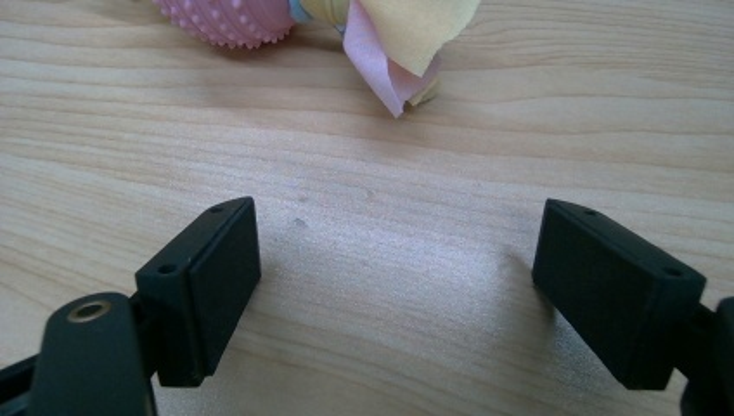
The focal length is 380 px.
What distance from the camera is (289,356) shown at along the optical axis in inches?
3.63

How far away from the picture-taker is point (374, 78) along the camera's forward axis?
108 millimetres

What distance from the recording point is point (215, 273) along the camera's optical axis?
0.223ft

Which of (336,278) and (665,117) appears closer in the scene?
(336,278)

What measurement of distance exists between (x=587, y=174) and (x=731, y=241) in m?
0.041

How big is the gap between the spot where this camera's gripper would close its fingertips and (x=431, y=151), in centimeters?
2.9

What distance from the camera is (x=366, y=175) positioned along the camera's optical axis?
11.6 cm

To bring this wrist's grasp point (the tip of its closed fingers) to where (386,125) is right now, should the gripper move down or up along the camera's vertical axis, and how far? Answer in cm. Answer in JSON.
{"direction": "up", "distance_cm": 3.4}

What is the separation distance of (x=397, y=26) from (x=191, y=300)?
0.277 ft

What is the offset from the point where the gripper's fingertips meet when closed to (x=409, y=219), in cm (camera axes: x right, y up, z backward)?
(0.4, 0.3, 0.3)

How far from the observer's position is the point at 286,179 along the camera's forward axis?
116mm

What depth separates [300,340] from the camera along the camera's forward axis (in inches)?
3.70

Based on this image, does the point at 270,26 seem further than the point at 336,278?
Yes

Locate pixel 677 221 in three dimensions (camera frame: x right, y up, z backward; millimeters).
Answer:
(91, -4, -109)

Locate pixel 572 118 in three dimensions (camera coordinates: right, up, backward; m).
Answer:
(0.070, 0.030, -0.127)

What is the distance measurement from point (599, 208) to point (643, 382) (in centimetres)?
6.0

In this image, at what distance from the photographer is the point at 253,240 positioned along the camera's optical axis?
0.087m

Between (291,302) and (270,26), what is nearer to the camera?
(291,302)

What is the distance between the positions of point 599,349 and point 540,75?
0.336 ft

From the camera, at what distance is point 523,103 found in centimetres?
13.1

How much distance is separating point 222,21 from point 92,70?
60 millimetres

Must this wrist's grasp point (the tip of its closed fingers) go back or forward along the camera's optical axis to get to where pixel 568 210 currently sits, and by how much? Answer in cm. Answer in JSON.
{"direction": "back", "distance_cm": 3.2}

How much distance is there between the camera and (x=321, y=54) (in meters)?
0.142

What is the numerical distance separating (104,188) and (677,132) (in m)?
0.185

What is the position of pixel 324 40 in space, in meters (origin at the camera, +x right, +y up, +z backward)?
(-0.016, 0.064, -0.145)
